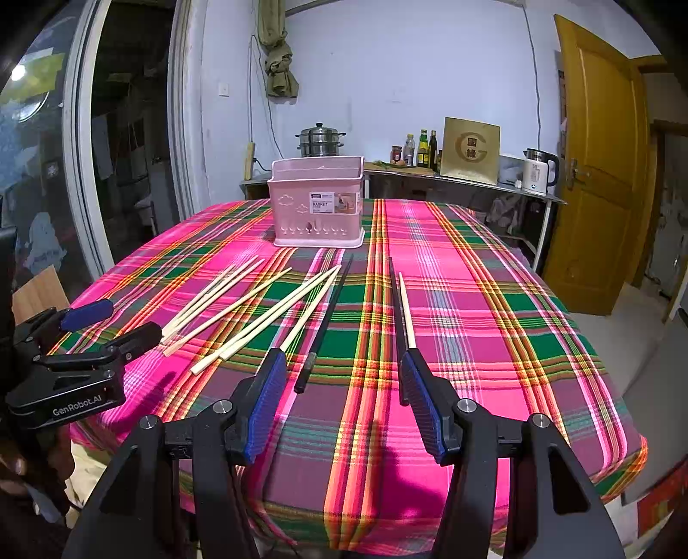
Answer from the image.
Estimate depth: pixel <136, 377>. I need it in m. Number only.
0.179
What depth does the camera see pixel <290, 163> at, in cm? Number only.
43.8
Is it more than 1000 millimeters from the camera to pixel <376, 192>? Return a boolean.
true
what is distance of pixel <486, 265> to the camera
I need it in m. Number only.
0.348
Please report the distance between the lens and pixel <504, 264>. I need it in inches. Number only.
13.8
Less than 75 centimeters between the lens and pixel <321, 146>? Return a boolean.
false
